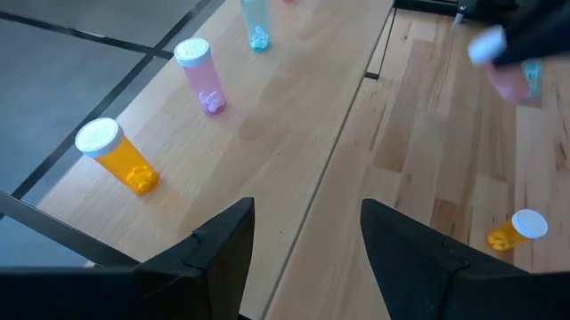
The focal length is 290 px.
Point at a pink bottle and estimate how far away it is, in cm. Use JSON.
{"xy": [192, 54], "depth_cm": 20.9}
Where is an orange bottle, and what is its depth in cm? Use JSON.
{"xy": [103, 143], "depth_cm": 17.0}
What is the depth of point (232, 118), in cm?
25.3
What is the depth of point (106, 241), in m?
0.202
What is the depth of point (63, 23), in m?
2.239
